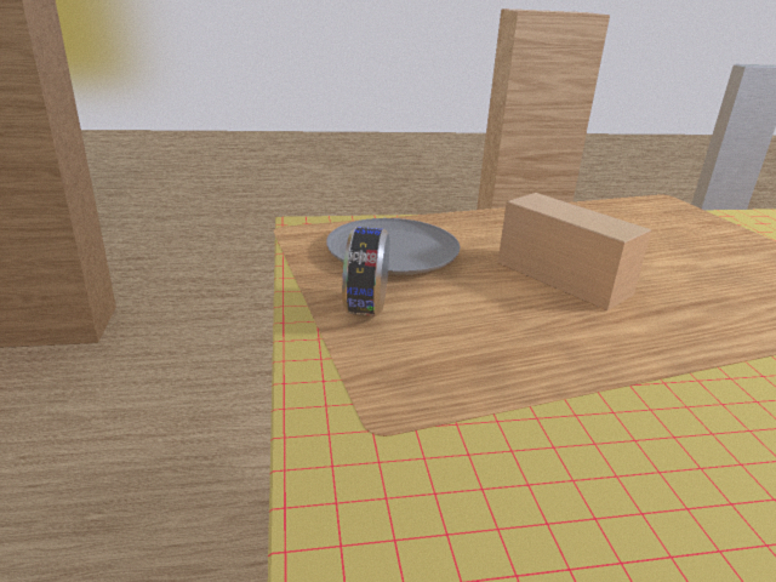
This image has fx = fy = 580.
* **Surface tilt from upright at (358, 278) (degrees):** 17 deg
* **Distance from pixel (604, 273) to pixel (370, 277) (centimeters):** 24.7 cm
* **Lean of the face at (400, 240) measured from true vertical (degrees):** 90 deg
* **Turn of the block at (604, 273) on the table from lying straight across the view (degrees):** 48 deg
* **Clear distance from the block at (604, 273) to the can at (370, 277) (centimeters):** 15.8 cm
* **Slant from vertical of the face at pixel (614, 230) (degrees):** 89 deg
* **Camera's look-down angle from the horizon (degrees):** 28 deg
